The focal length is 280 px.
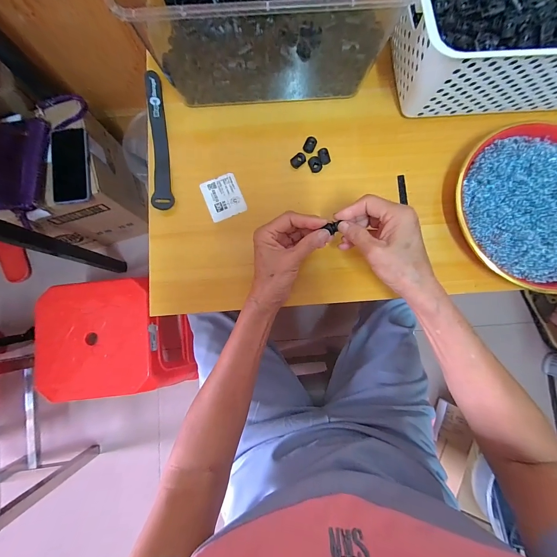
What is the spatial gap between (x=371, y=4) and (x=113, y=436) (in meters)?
1.110

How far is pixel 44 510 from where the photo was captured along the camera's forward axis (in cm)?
107.0

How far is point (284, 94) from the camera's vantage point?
15.49 inches

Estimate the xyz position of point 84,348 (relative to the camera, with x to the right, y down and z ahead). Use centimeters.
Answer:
(-41.1, 14.8, 59.7)

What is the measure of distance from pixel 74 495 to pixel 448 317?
1.579 m

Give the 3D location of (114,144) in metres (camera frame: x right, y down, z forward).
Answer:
(-0.458, -0.375, 0.787)

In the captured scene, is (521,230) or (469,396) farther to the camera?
(521,230)

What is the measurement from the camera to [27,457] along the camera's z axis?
2.510 feet

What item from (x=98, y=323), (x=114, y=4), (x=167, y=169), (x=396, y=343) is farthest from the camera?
(x=98, y=323)

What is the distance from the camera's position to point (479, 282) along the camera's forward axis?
36.7 cm

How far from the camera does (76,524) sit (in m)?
1.127

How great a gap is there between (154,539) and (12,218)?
69.6cm

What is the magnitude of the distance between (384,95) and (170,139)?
0.311 meters

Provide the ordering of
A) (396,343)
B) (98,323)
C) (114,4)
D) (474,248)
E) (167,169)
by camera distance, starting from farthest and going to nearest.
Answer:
(98,323), (396,343), (167,169), (474,248), (114,4)

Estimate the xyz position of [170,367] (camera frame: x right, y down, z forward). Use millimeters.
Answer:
(-251, 205, 652)

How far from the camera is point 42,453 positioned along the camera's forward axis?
2.576ft

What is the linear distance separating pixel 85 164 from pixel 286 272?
0.579 metres

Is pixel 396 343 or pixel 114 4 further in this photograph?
pixel 396 343

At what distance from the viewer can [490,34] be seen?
1.183 feet

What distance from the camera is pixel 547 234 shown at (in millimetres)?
354

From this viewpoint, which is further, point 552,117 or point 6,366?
point 6,366

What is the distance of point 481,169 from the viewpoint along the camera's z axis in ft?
1.194

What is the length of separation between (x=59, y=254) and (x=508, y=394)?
85.2 centimetres
